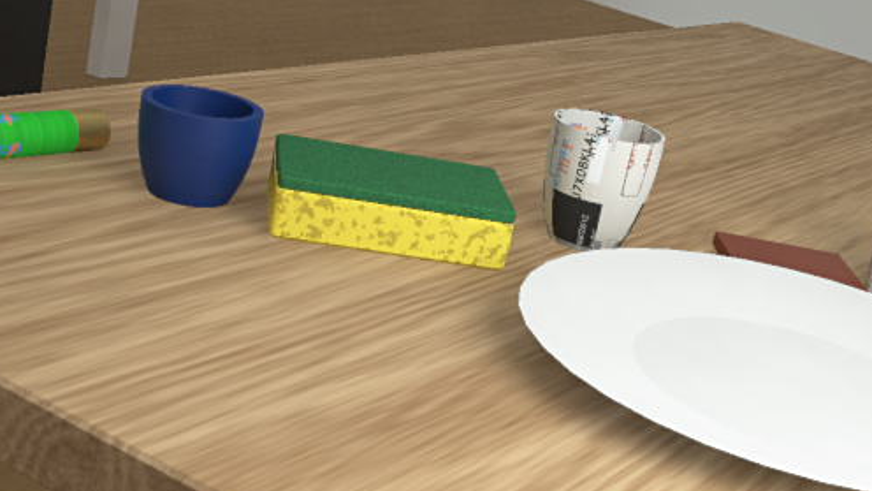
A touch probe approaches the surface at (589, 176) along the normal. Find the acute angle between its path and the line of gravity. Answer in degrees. Roughly 86 deg
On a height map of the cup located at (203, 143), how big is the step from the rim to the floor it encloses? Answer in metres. Roughly 0.04 m
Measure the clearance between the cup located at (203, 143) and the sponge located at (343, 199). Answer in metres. Roughly 0.01 m
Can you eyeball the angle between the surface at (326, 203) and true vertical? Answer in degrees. Roughly 4 deg
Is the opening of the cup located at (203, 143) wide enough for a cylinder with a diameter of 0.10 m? No
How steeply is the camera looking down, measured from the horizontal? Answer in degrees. Roughly 18 deg
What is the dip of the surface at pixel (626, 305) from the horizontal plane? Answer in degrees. Roughly 18 deg
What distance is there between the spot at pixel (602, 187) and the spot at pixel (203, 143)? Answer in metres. Roughly 0.19 m
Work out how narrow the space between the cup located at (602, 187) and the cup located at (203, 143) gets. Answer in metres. Roughly 0.14 m
